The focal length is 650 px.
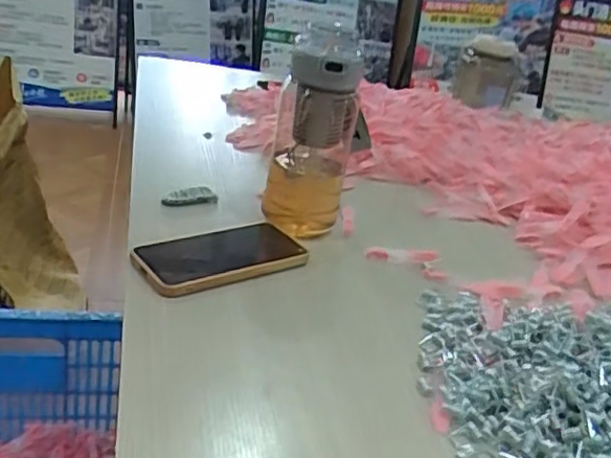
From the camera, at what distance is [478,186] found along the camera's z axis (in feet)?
2.76

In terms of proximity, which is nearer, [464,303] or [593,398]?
[593,398]

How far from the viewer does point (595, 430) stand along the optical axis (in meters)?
0.44

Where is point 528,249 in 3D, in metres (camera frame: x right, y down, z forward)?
(0.251, 0.023, 0.728)

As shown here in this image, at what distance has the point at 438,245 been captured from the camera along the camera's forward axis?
70.7 centimetres

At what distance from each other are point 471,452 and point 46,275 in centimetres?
126.1

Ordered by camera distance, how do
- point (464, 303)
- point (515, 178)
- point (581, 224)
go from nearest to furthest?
point (464, 303) < point (581, 224) < point (515, 178)

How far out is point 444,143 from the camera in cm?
91.8

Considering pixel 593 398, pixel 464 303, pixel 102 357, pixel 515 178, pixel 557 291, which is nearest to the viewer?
pixel 593 398

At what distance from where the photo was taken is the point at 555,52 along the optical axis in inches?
106.09

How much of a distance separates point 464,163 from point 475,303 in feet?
1.11

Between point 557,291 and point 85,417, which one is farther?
point 85,417

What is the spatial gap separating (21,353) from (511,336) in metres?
0.82

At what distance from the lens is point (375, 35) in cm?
276.2

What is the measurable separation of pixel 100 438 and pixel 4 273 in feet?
1.56

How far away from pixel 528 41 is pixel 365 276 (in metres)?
2.32

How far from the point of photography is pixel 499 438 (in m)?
0.44

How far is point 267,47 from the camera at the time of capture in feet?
8.58

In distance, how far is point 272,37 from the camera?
257.0 centimetres

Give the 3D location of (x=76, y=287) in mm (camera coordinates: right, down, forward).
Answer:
(-554, 141, 1569)

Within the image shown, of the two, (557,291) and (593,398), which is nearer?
(593,398)

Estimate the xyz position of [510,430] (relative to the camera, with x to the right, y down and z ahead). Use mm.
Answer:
(141, 139, 447)

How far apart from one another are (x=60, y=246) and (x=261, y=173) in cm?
85.4
